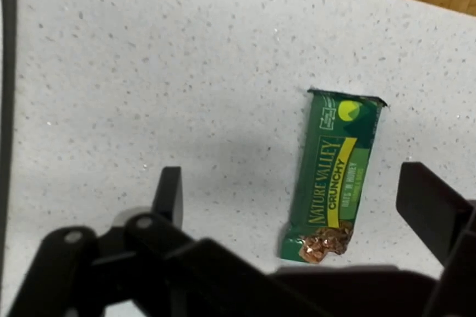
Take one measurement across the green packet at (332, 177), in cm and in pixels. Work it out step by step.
Physical span ≈ 4.8 cm
Edge pixels: (299, 172), (362, 183)
Span in pixels = √((362 − 299)² + (183 − 172)²) = 64 px
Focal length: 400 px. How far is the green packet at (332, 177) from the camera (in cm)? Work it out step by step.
Depth = focal length × physical span ÷ span in pixels = 400 × 4.8 ÷ 64 = 30.0 cm
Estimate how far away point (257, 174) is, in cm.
29.6
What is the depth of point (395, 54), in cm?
28.5
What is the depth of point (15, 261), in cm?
28.9
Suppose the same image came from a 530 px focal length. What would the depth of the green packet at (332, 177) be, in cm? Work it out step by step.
Depth = focal length × physical span ÷ span in pixels = 530 × 4.8 ÷ 64 = 39.8 cm
